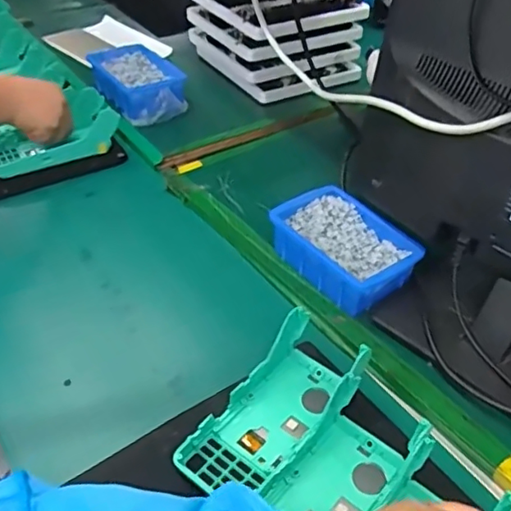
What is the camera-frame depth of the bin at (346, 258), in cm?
60.1
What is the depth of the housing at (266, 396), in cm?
46.1
